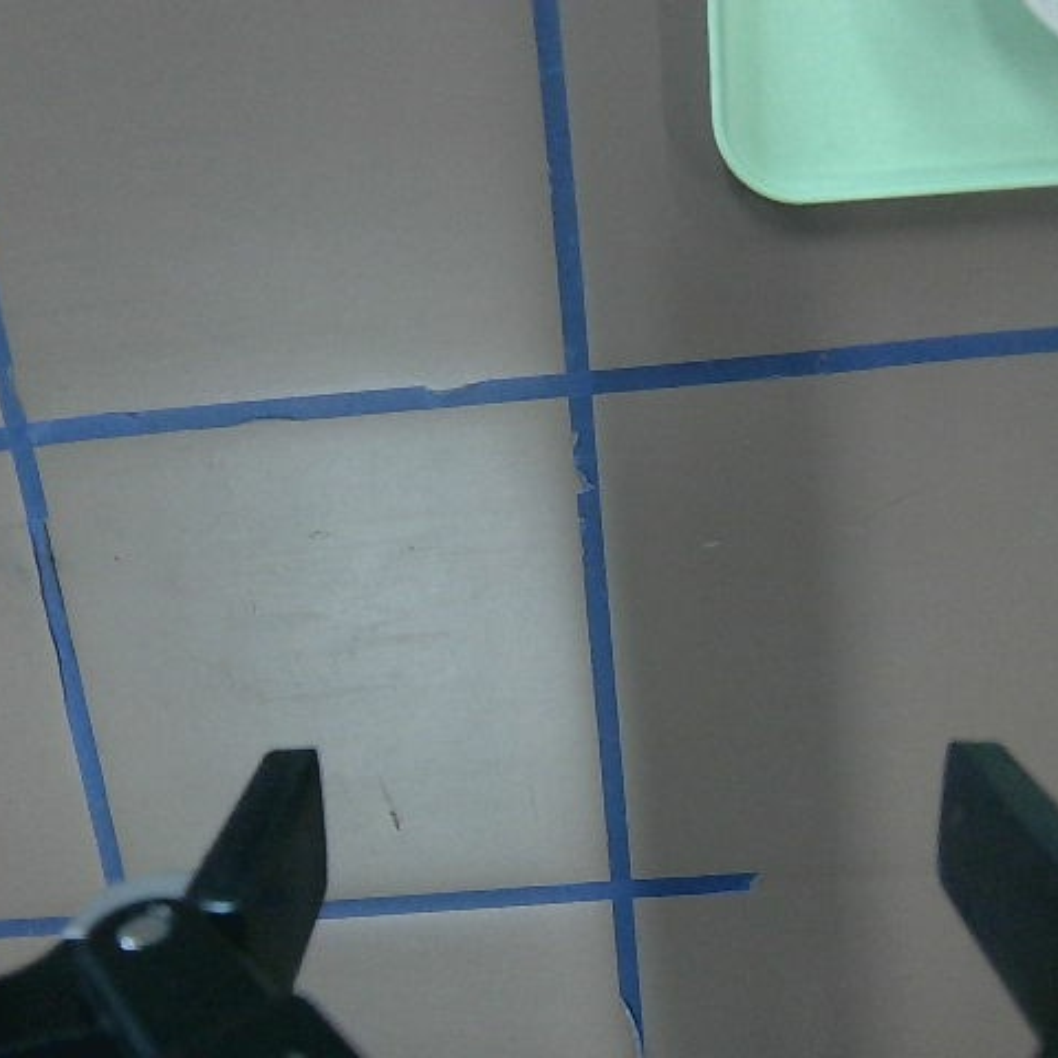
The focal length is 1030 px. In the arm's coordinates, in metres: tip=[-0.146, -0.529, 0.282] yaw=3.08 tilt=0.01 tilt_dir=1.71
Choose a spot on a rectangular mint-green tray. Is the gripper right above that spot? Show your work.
Rectangular mint-green tray: pixel (843, 98)
Spot straight below the gripper: (596, 474)
Error right in the picture ≈ 0.096 m
Error up in the picture ≈ 0.146 m
Picture right, in the arm's axes = (cos(yaw), sin(yaw)) = (cos(3.08), sin(3.08)) = (-0.998, 0.062)
Picture up, in the arm's axes = (-sin(yaw), cos(yaw)) = (-0.062, -0.998)
Move = error right * picture right + error up * picture up = 0.096 * (-0.998, 0.062) + 0.146 * (-0.062, -0.998) = (-0.105, -0.140) m
New position = tip + move = (-0.146, -0.529) + (-0.105, -0.140) = (-0.251, -0.669) m
Length of the move = sqrt((-0.105)^2 + (-0.140)^2) = 0.175 m
Lined up (within 0.02 m)? 0.175 >= 0.02, so no
